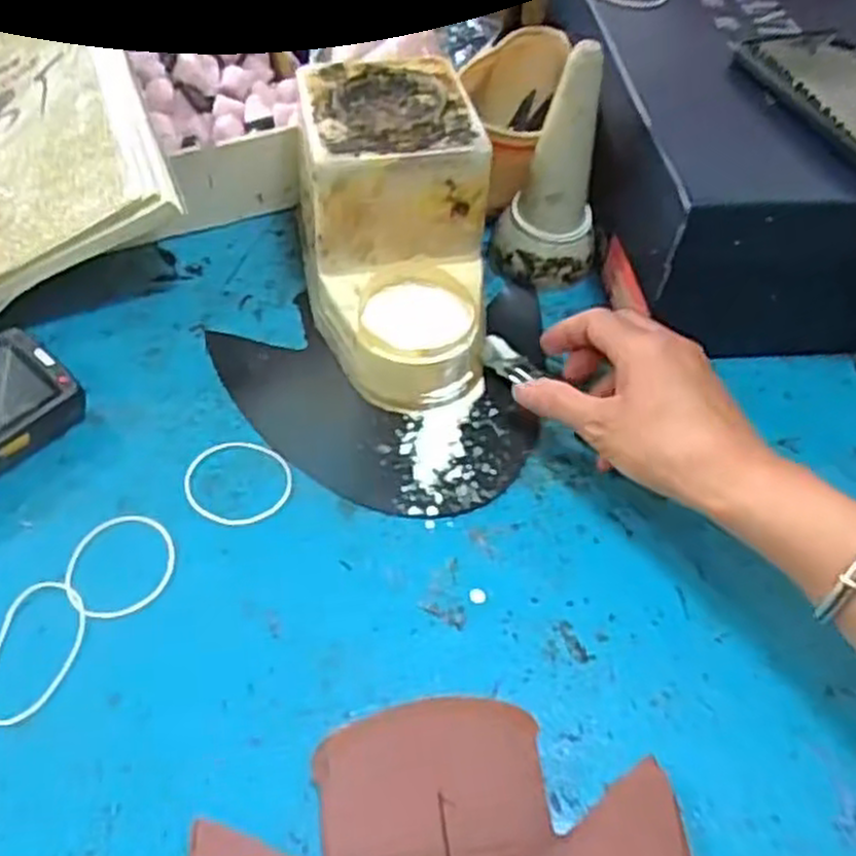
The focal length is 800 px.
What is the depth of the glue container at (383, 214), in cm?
48.1
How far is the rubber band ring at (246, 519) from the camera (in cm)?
43.2
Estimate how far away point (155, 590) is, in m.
0.396
